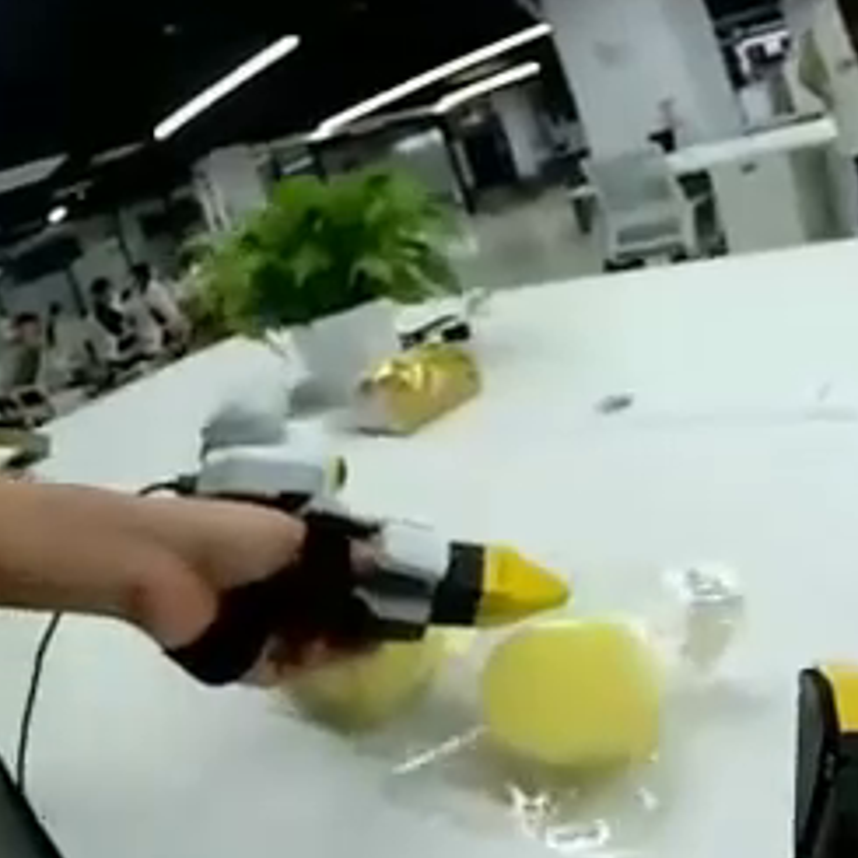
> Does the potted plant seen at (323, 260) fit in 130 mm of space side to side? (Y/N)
N.
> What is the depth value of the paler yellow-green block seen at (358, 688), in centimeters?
Approximately 36.8 cm.
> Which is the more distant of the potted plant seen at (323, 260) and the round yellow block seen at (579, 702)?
The potted plant.
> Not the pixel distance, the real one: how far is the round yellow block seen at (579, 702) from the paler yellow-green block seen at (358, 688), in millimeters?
Approximately 133 mm.
